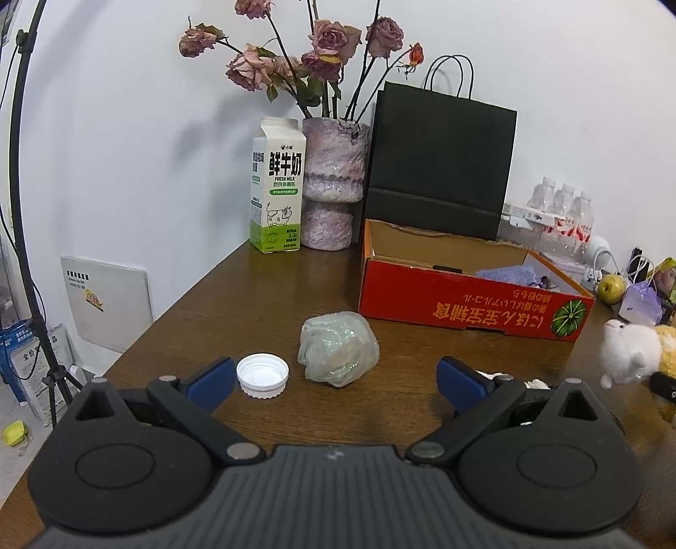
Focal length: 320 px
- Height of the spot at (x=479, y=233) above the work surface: 0.078 m
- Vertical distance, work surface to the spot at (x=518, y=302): 0.049 m
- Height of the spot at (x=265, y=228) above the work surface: 0.046 m
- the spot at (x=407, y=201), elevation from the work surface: 0.111 m
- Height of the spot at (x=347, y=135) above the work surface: 0.210 m
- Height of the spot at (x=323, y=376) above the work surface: 0.019 m
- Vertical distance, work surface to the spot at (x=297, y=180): 0.126 m
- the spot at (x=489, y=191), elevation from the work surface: 0.158 m
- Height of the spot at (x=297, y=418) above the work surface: 0.000 m
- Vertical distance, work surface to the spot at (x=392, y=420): 0.000 m
